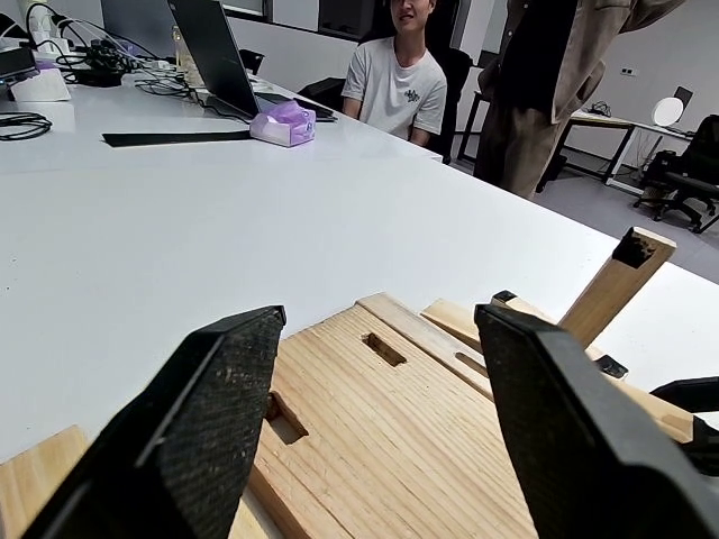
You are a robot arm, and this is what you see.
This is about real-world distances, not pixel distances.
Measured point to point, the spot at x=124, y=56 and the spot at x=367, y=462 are 136.7cm apart.
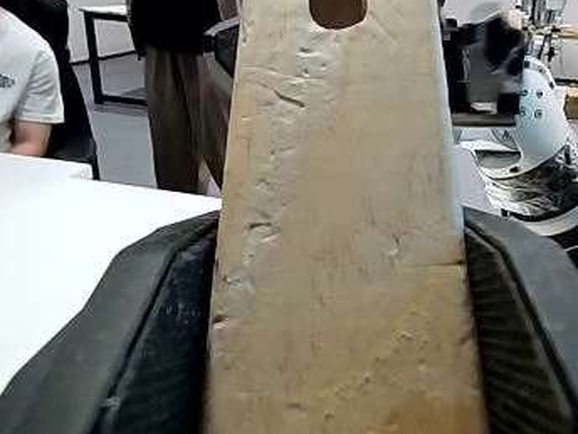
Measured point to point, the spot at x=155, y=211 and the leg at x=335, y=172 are 69.6cm apart.
